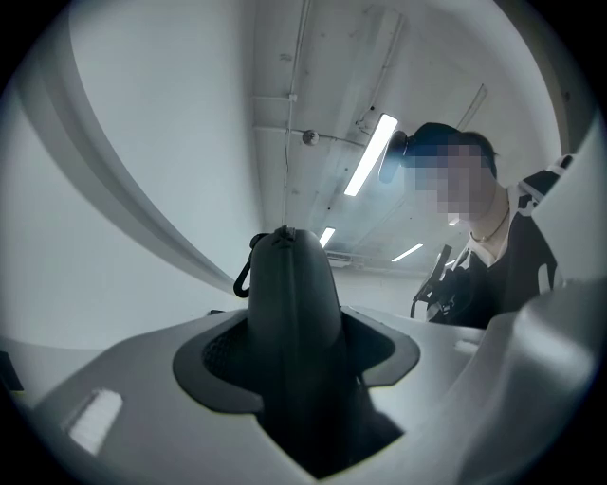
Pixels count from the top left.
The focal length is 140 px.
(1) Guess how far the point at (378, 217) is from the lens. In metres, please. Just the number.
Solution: 2.660
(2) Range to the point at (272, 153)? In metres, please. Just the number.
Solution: 1.786
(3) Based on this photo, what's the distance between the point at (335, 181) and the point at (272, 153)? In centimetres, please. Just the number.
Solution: 101.6
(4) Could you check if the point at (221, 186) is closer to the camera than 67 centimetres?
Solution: no
